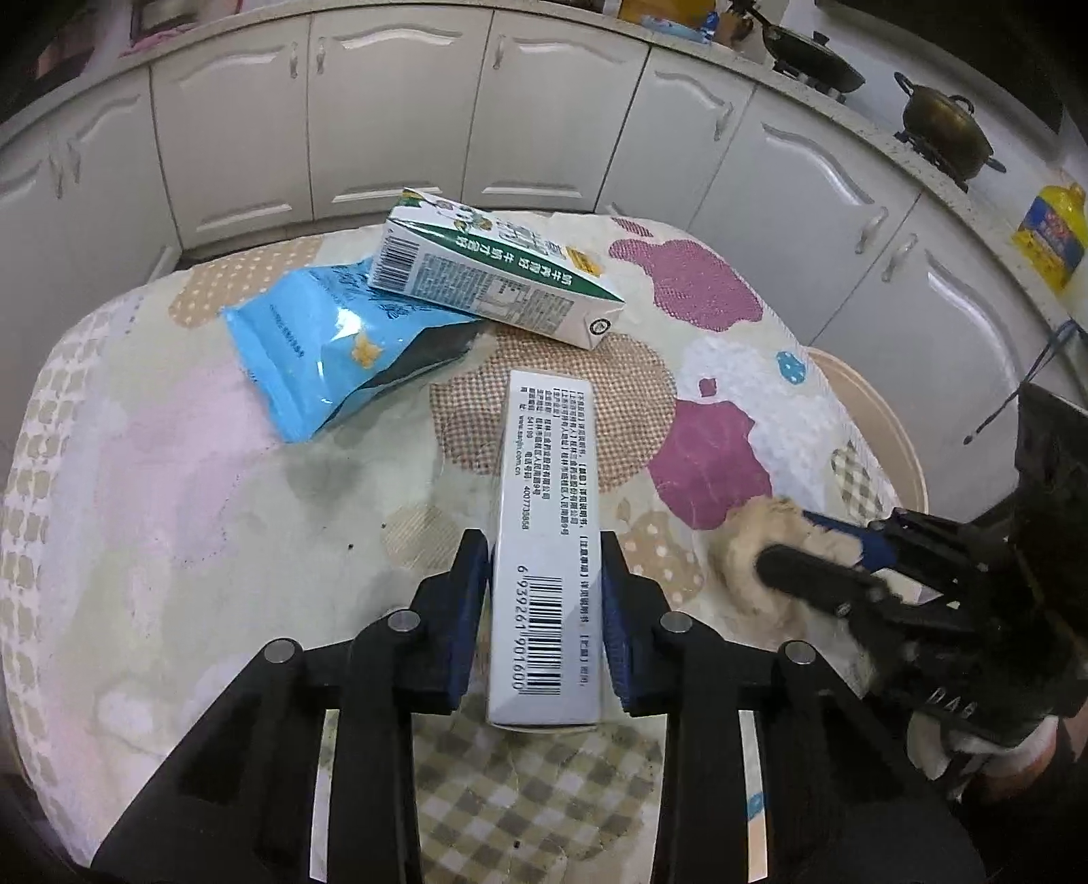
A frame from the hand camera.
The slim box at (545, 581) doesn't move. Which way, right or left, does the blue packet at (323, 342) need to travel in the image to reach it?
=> Right
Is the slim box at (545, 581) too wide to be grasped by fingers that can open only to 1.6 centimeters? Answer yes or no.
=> Yes
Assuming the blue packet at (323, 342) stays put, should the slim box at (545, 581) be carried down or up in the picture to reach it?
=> Up
